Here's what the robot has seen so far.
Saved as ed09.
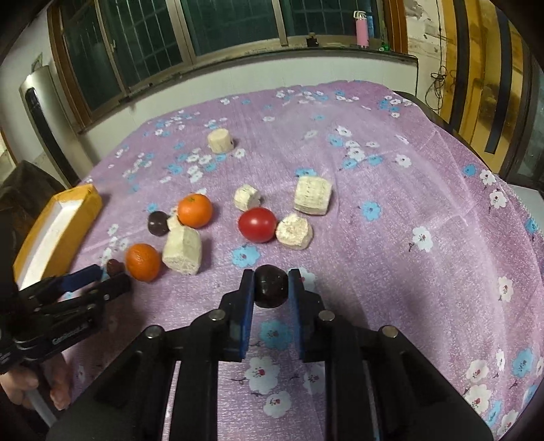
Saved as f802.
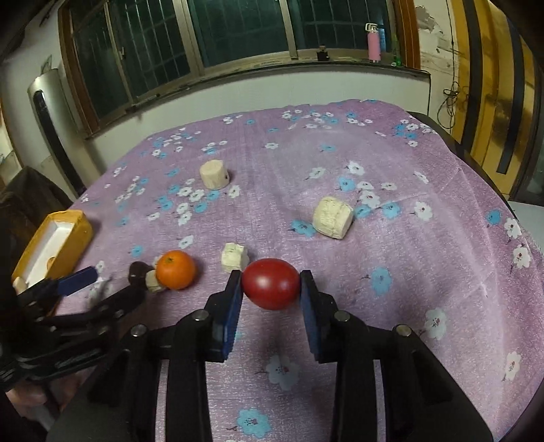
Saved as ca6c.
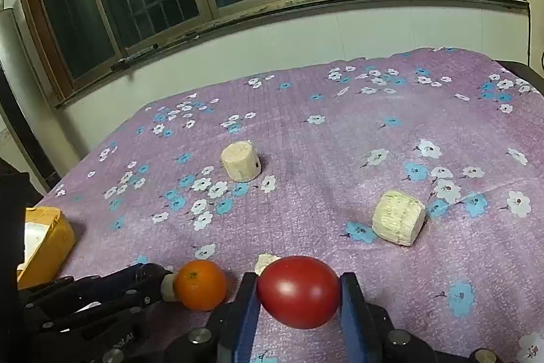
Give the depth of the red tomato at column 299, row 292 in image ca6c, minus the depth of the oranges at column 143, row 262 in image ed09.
-0.052 metres

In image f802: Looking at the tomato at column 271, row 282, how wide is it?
0.029 metres

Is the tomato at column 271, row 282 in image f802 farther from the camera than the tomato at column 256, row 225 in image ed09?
no

